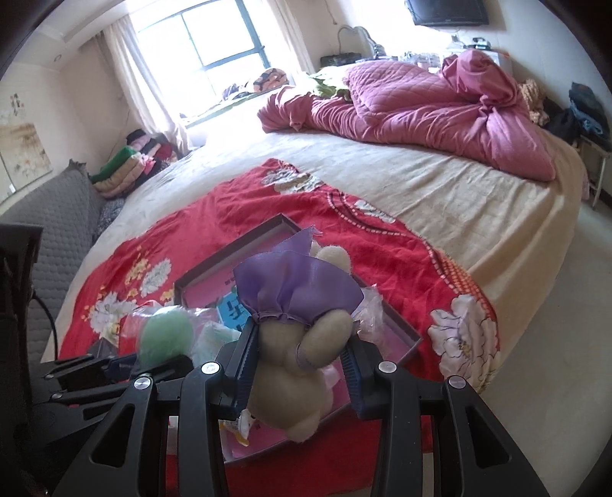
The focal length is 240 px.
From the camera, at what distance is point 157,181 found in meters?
1.283

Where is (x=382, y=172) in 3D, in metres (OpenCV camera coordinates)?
(0.173, -0.191, 0.458)

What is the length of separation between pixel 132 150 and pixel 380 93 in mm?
1895

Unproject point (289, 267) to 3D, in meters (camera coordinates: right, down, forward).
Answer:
(-0.005, 0.003, 0.107)

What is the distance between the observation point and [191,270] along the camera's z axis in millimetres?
367

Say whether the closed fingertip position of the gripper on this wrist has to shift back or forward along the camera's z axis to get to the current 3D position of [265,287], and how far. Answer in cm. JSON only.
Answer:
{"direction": "back", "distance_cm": 2.2}

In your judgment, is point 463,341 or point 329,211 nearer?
point 463,341

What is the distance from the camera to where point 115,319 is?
0.406m

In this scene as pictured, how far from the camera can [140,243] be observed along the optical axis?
1.948 ft

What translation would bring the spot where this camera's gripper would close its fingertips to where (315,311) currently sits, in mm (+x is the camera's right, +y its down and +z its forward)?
(5, -15, -31)

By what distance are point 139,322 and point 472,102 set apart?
86.2 cm

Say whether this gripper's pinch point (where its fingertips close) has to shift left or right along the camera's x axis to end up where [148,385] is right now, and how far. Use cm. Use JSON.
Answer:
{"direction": "left", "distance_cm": 5.4}

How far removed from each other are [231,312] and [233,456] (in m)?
0.194

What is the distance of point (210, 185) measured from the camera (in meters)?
0.758

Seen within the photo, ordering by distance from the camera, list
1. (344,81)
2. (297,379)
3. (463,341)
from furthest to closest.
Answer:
(344,81) → (463,341) → (297,379)

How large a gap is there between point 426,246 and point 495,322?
0.134 meters

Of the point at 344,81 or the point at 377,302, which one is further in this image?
the point at 344,81

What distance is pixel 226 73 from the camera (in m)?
2.486

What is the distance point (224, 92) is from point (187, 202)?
3006 millimetres

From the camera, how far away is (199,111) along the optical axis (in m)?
2.481

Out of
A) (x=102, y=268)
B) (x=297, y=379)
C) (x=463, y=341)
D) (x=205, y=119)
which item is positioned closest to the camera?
(x=297, y=379)

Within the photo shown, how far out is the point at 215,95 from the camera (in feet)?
8.530

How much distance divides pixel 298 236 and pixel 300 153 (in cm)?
67.1

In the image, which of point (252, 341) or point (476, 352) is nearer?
point (252, 341)

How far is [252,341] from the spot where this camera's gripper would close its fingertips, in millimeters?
40

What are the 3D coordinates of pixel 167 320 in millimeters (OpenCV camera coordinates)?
(-99, 43, 151)

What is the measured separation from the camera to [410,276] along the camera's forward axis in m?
0.261
